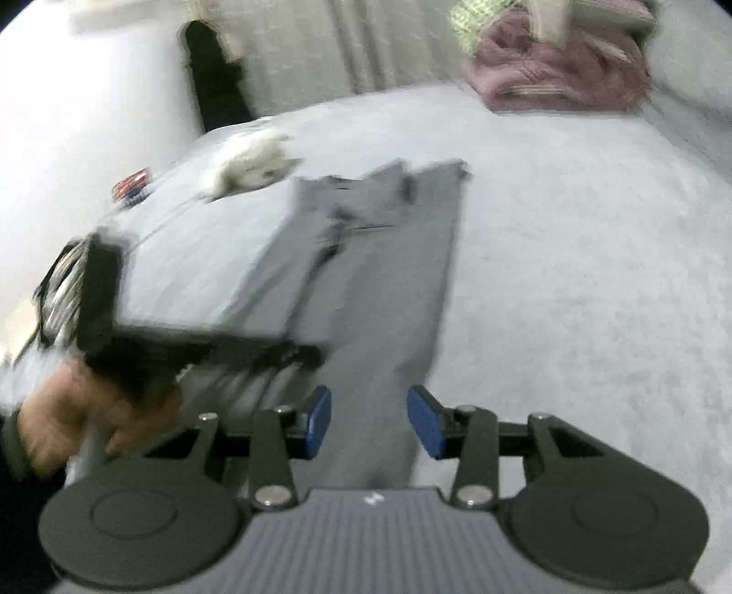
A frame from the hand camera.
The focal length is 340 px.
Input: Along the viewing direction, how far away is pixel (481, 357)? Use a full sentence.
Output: The estimated depth of pixel (481, 357) from the camera is 10.0 inches.
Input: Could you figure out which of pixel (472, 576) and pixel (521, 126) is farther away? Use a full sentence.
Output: Between pixel (521, 126) and pixel (472, 576), the one that lies farther from the camera is pixel (521, 126).
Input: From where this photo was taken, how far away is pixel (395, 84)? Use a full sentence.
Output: The distance from the camera to pixel (395, 84) comes out to 79.8 inches.
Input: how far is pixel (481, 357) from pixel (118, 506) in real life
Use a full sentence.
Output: Pixel (481, 357) lies at a distance from pixel (118, 506) of about 9.8 inches.
